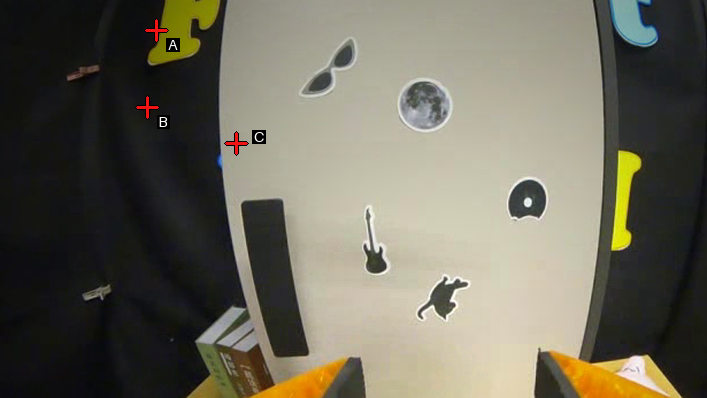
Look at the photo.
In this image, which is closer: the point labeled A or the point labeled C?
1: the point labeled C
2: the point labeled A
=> 1: the point labeled C
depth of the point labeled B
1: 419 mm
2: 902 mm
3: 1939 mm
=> 2: 902 mm
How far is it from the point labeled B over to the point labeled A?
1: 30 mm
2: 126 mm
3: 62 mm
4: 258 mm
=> 4: 258 mm
